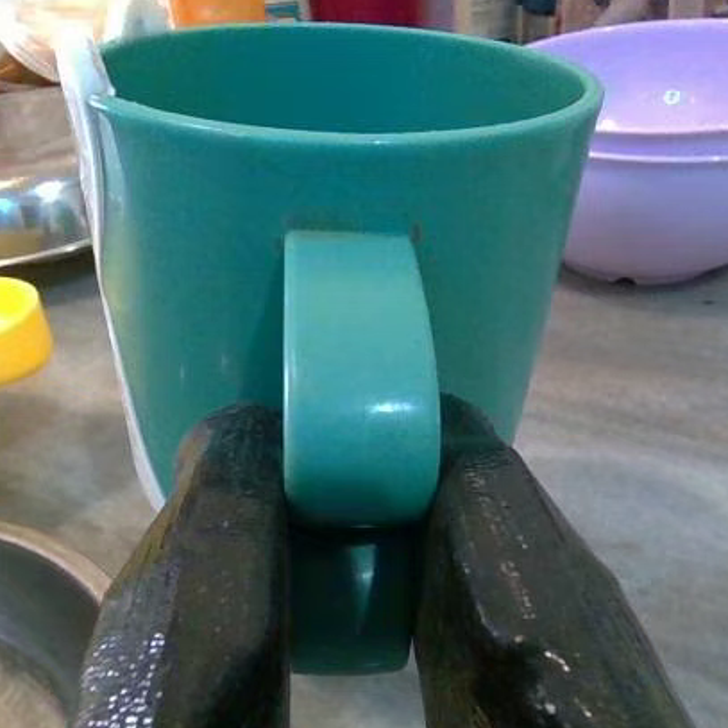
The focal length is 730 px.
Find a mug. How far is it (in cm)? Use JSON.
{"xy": [331, 213], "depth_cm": 8.7}
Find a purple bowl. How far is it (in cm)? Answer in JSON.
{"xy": [693, 84], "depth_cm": 30.2}
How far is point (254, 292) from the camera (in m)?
0.094
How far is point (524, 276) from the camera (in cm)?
10.8
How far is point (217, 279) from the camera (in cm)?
9.4
